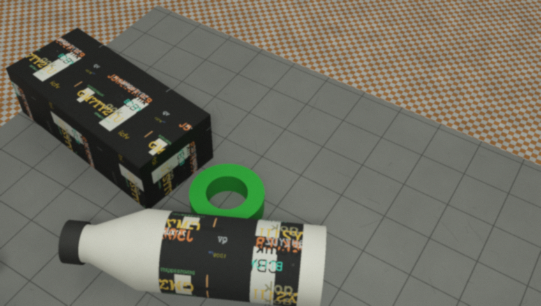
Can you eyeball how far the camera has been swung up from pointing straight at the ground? 41°
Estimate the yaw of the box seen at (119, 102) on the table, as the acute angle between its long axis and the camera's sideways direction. 40°
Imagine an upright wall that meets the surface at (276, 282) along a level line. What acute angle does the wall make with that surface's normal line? 57°
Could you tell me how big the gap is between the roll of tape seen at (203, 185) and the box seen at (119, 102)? 1.5 cm
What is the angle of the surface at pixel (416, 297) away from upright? 90°
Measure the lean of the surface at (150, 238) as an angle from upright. 74°
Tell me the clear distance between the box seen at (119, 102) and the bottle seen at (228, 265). 2.5 cm
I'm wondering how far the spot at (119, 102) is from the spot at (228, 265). 17.0 cm
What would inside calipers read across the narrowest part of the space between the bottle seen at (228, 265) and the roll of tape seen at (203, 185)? 0.7 cm
